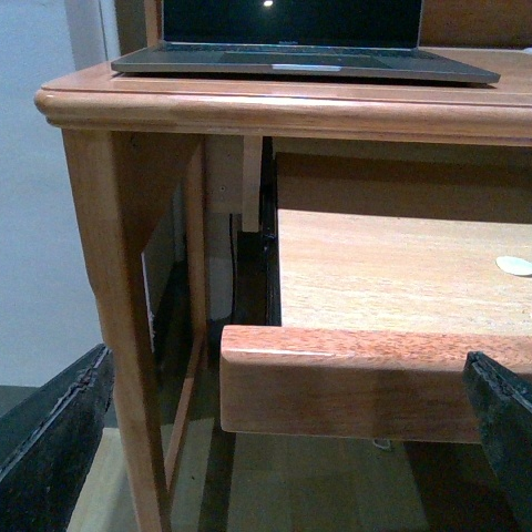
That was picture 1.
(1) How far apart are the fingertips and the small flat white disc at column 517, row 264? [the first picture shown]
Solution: About 23.7 centimetres
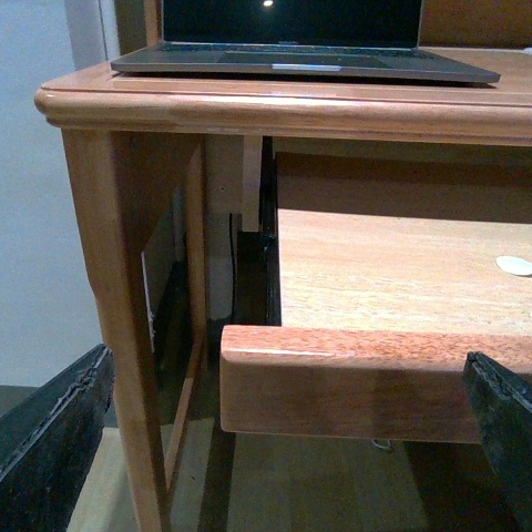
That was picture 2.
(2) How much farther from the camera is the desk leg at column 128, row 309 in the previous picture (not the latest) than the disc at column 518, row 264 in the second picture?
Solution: 13.2 centimetres
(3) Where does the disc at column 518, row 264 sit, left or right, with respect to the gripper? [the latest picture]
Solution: Right
